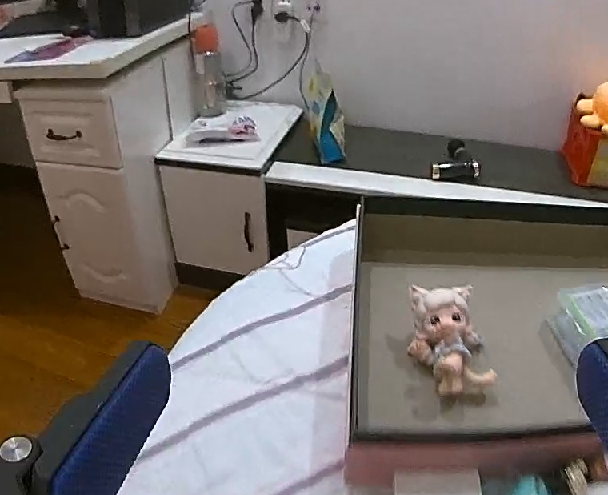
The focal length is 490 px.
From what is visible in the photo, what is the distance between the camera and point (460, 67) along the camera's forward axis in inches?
49.53

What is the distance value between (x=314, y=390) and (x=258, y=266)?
3.399 ft

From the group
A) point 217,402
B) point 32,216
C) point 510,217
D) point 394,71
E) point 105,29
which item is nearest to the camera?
point 217,402

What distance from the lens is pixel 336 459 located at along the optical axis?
0.282 meters

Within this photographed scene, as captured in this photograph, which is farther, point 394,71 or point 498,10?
point 394,71

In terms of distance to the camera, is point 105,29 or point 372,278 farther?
point 105,29

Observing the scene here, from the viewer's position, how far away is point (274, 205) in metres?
1.248

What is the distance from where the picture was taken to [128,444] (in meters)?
0.092

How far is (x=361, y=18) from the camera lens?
1.251 metres

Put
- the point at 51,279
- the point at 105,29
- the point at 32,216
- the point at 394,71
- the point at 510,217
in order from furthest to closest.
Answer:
1. the point at 32,216
2. the point at 51,279
3. the point at 394,71
4. the point at 105,29
5. the point at 510,217

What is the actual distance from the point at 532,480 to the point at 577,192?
109.5cm

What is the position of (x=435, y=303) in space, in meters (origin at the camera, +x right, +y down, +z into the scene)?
(0.088, 0.039, 0.326)

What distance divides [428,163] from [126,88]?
0.771 meters

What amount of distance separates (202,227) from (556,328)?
1.087 metres

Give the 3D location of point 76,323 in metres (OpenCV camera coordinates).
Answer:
(-0.672, 0.233, 1.332)

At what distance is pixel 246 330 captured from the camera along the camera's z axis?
37.1 cm

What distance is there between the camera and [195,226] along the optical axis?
1325mm

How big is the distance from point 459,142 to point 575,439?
116.5 cm

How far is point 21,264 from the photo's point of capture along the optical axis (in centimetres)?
152.7

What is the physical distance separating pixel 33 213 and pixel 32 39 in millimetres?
792

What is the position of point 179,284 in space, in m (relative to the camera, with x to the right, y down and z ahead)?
(-0.381, 0.117, 1.474)

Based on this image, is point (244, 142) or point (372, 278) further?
point (244, 142)

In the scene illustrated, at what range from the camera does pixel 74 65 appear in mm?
947
